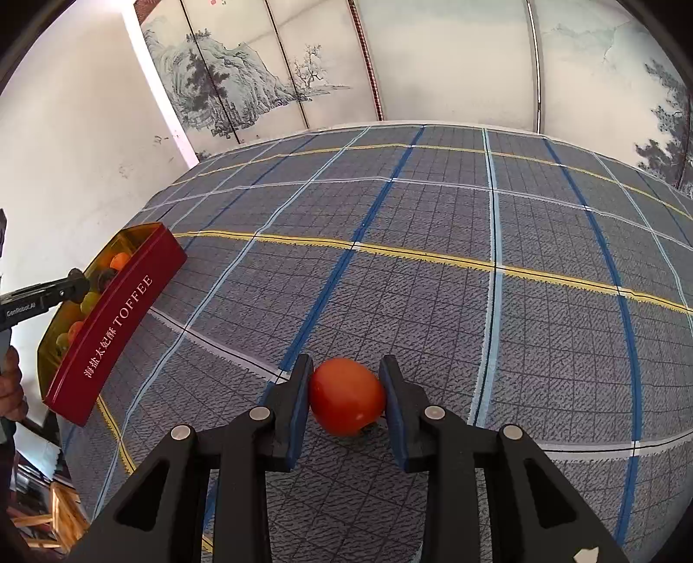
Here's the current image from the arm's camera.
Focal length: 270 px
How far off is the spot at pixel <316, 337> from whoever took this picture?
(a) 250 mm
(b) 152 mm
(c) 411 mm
(b)

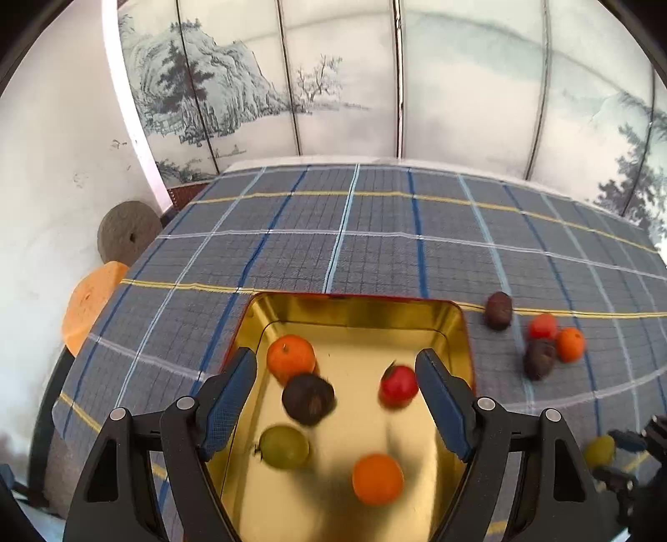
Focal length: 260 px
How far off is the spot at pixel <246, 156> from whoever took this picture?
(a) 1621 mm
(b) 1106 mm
(b)

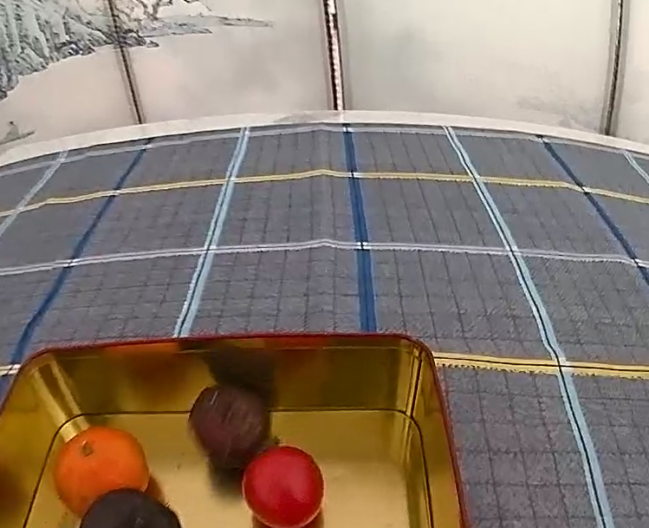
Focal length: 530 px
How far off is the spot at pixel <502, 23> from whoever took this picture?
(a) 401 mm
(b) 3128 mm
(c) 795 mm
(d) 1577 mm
(c)

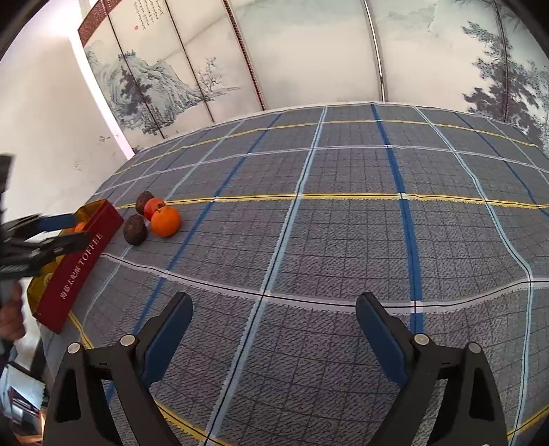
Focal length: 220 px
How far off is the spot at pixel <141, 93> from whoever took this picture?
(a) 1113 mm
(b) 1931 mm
(a)

